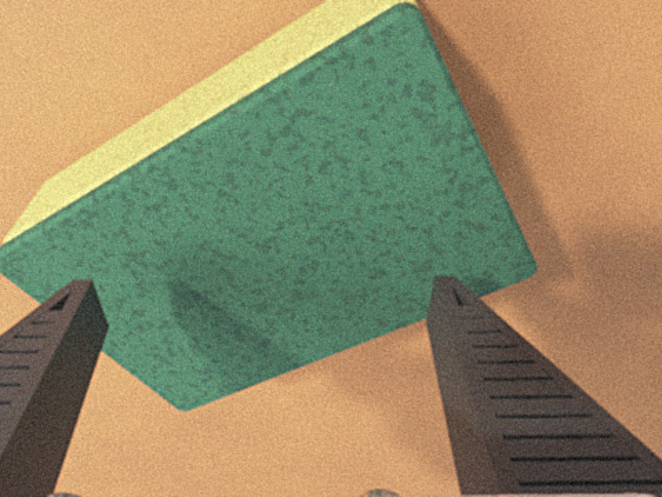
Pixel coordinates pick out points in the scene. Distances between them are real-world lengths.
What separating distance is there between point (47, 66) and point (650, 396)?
0.798 feet

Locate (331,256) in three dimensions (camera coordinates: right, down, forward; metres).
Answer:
(0.000, 0.002, 0.126)

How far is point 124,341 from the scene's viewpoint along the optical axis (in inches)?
5.64

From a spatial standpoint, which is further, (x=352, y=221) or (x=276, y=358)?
(x=276, y=358)

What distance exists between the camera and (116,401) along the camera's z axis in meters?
0.219

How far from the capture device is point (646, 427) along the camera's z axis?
238mm

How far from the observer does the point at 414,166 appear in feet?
0.366

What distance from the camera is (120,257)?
0.125 meters

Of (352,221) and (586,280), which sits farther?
(586,280)

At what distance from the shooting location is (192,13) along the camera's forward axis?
125 mm

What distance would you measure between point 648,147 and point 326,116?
99 millimetres

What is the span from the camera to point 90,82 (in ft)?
0.442

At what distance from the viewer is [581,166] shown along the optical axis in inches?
6.08

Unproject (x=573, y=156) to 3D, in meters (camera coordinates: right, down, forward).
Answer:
(0.067, -0.025, 0.152)

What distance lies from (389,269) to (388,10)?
0.190ft

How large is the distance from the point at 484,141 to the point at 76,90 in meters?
0.108

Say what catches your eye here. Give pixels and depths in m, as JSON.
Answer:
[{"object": "sponge", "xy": [277, 209], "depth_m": 0.117}]

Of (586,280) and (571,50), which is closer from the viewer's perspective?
(571,50)
